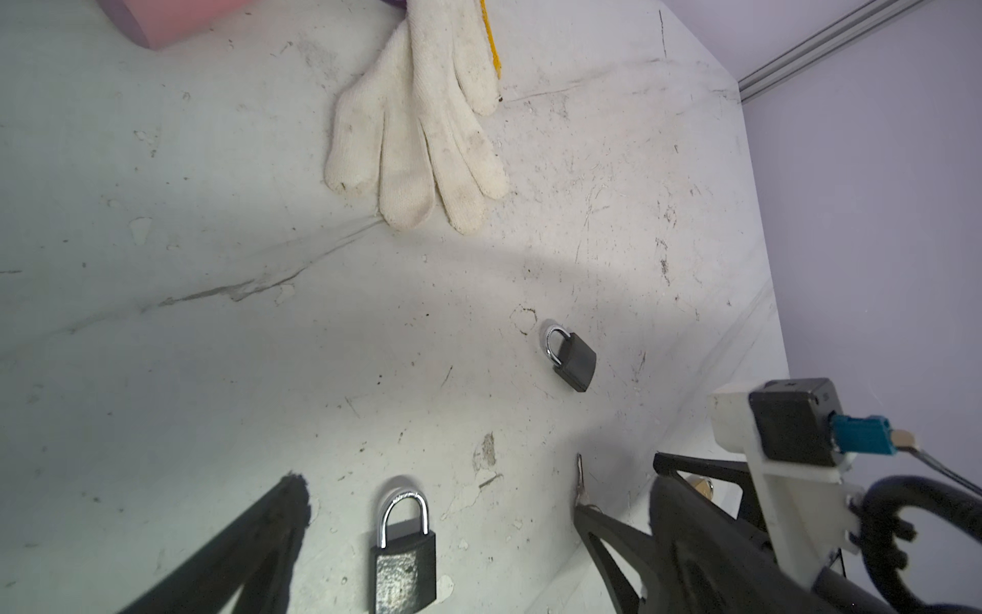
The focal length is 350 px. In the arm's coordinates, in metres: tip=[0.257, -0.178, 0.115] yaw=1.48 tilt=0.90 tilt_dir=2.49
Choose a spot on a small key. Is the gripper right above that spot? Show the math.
Small key: at (581, 479)
Going straight down, the gripper lands at: (366, 457)
Gap right in the image ~ 0.157 m
Gap up in the image ~ -0.026 m
Image right, in the arm's axes = (cos(yaw), sin(yaw)) = (cos(1.48), sin(1.48)) = (0.091, 0.996)
Image up, in the arm's axes = (-sin(yaw), cos(yaw)) = (-0.996, 0.091)
Move = gap right * image right + gap up * image up = 0.157 * (0.091, 0.996) + (-0.026) * (-0.996, 0.091) = (0.040, 0.154) m
New position = tip + move = (0.257, -0.178) + (0.040, 0.154) = (0.297, -0.024) m
Length of the move = sqrt(0.040**2 + 0.154**2) = 0.159 m
Lined up (within 0.02 m)? 0.159 >= 0.02, so no
